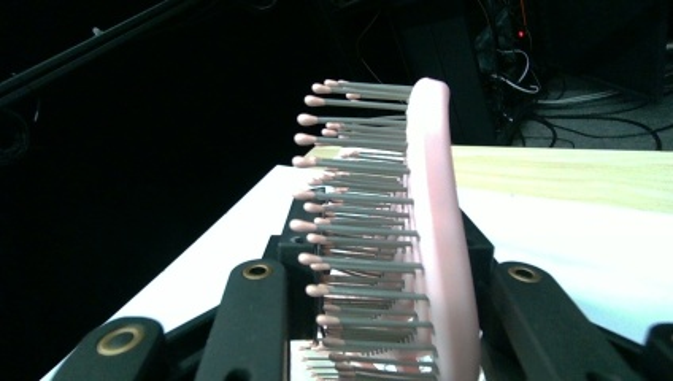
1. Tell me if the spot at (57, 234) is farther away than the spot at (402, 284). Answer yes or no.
yes
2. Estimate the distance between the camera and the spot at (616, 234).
about 243mm
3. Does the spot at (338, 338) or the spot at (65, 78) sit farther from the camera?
the spot at (65, 78)
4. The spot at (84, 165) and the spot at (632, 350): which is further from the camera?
the spot at (84, 165)
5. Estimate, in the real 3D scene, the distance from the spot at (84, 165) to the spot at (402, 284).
about 1008mm
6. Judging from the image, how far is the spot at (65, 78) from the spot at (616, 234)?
about 1022mm
